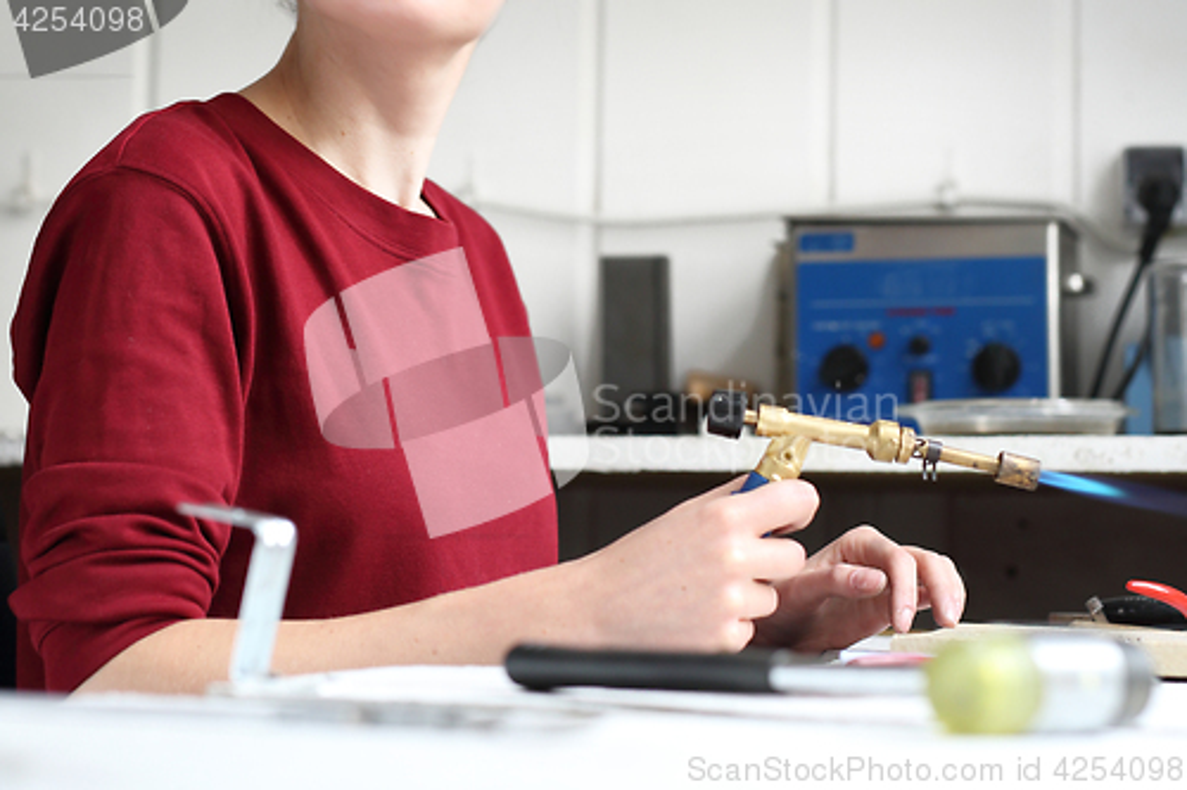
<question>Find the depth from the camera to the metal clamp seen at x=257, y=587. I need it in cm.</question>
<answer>69.1</answer>
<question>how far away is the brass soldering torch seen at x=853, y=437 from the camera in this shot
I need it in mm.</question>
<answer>948</answer>
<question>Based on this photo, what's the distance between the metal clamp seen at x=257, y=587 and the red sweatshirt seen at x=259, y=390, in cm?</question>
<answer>50.0</answer>
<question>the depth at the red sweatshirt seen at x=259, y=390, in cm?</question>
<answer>117.4</answer>
